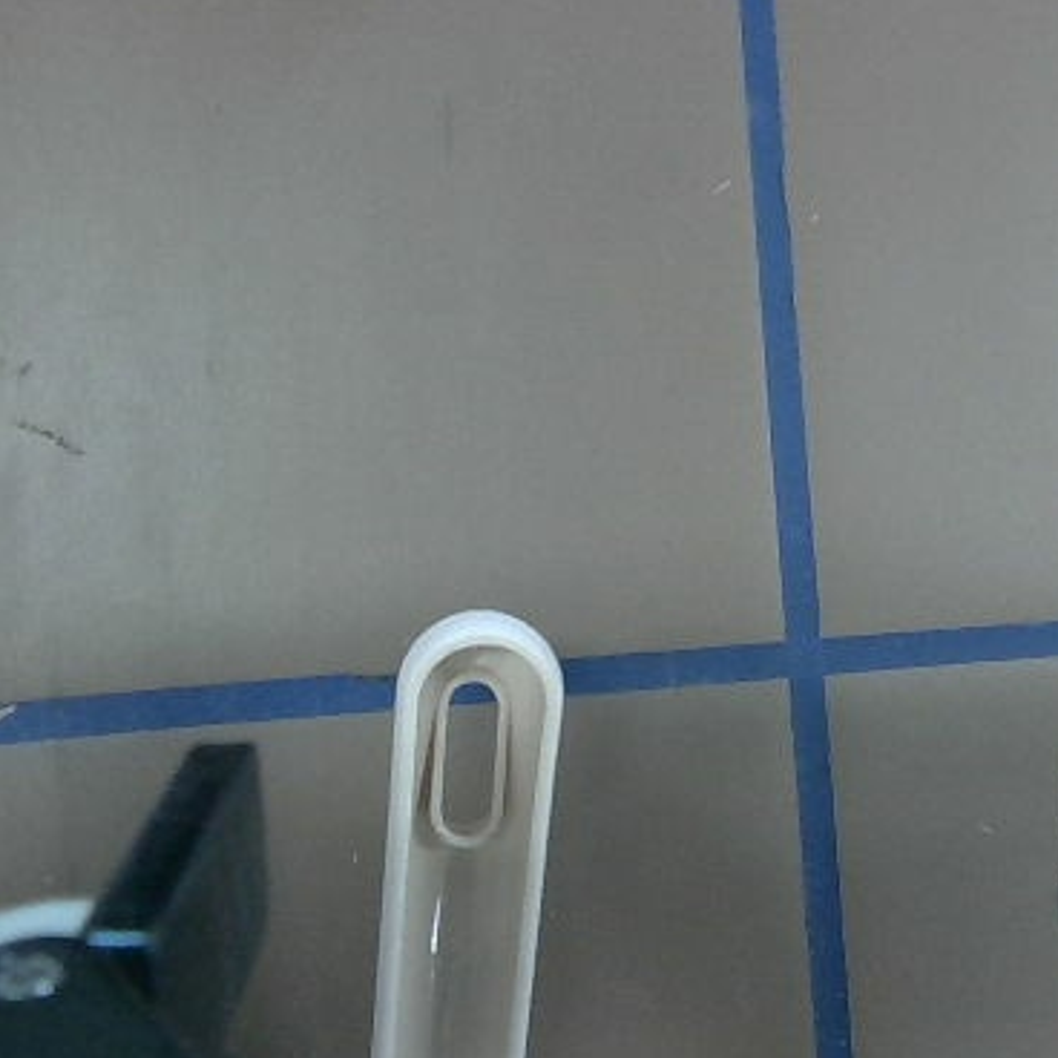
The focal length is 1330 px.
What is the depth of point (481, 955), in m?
0.332
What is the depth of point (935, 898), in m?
0.348
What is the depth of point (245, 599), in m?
0.333
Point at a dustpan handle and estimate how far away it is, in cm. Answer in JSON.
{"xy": [461, 895], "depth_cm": 33.3}
